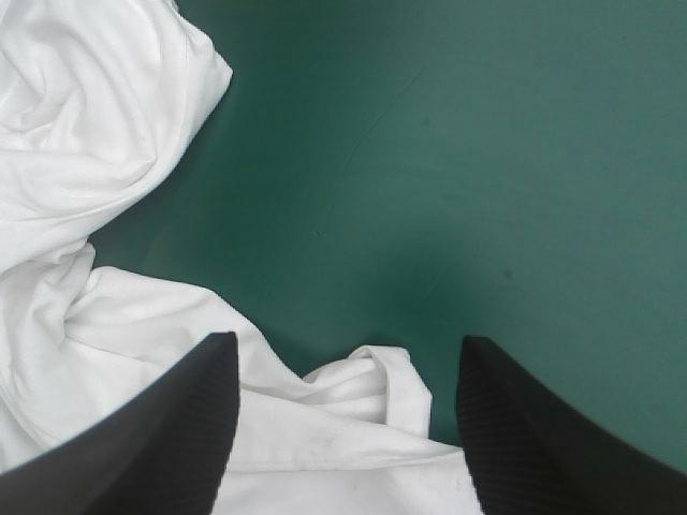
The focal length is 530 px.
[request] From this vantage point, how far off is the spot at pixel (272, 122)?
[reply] 0.288 meters.
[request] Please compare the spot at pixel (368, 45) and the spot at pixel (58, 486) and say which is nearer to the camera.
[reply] The spot at pixel (58, 486).
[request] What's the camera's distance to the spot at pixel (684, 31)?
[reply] 0.263 meters.
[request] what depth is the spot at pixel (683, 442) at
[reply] 0.253 meters.
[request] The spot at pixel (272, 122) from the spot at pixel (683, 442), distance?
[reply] 0.258 meters.
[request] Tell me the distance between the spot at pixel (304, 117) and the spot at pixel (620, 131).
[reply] 0.160 meters.
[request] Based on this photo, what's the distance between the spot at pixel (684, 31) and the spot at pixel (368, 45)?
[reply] 0.156 meters.
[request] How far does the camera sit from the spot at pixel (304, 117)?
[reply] 0.286 meters.
